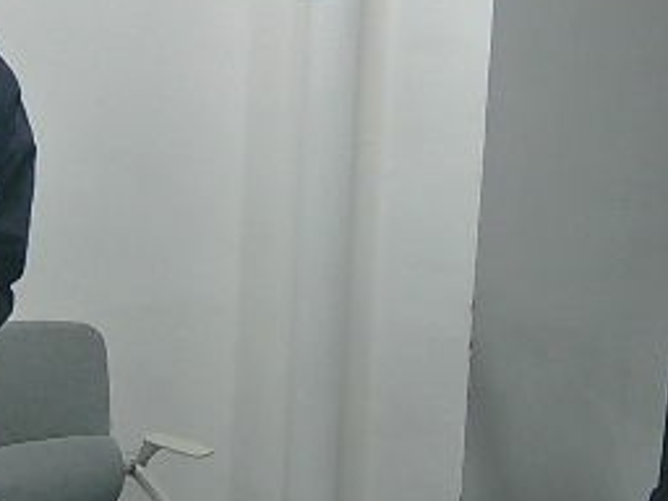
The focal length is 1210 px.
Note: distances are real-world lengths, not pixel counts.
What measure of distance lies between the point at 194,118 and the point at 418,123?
563mm

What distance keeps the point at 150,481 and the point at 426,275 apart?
2.446ft

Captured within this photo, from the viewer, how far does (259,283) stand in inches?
114.34

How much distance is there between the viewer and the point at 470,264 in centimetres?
243.1

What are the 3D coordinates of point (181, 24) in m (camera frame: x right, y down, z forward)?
(-0.344, -0.509, 2.747)

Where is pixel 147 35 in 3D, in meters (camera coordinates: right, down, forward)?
(-0.415, -0.479, 2.708)

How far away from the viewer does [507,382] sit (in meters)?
2.51

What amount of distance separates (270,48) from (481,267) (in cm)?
80.9

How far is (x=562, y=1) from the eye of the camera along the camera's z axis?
97.50 inches

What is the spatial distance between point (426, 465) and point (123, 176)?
92.6cm

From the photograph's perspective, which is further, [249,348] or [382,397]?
[249,348]

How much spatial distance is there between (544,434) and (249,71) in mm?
1076

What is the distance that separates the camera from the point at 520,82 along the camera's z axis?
2439mm

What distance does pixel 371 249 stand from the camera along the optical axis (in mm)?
2671

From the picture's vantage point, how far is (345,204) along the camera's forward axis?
8.785 ft

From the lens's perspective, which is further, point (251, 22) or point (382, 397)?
point (251, 22)

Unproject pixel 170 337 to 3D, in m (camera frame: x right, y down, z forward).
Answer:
(-0.382, 0.205, 2.842)

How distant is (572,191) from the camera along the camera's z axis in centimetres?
255.8

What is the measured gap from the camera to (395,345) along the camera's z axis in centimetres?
261.6

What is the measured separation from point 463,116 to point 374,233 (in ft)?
1.19
